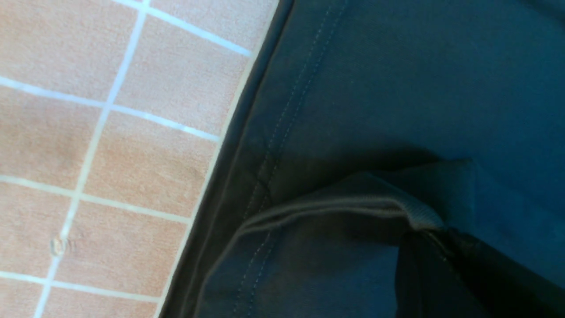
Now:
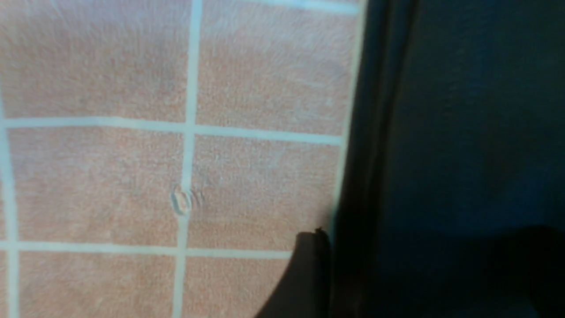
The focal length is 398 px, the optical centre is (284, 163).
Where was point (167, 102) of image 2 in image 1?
[64, 174]
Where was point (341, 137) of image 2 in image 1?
[190, 218]
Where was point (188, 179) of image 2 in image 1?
[67, 230]
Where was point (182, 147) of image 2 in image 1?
[68, 207]
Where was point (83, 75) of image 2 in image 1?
[4, 146]
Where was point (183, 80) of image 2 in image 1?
[81, 162]
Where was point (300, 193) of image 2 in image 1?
[152, 253]
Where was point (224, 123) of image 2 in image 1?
[105, 195]
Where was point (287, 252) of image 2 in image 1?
[131, 294]
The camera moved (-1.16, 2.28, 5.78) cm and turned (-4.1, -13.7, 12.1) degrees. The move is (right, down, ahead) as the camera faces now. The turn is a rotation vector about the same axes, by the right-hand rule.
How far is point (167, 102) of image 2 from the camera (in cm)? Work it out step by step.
In image 1: (64, 174)
Lens distortion: small
Without the rotation = (64, 174) rotated by (4.1, 13.7, -12.1) degrees = (179, 178)
Disparity in y = 178 − 102 = 76 px
Pixels from centre = 178 − 163 = 15 px
Depth = (focal length × move down − pixels from centre × move ahead) / disparity = (398 × 2.28 − 15 × 5.78) / 76 = (907.44 − 86.7) / 76 = 820.74 / 76 = 10.8 cm
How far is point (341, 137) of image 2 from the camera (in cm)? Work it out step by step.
In image 1: (190, 218)
Lens distortion: small
Without the rotation = (190, 218) rotated by (4.1, 13.7, -12.1) degrees = (297, 196)
Disparity in y = 196 − 137 = 59 px
Pixels from centre = 196 − 163 = 33 px
Depth = (focal length × move down − pixels from centre × move ahead) / disparity = (398 × 2.28 − 33 × 5.78) / 59 = (907.44 − 190.74) / 59 = 716.7 / 59 = 12.1 cm
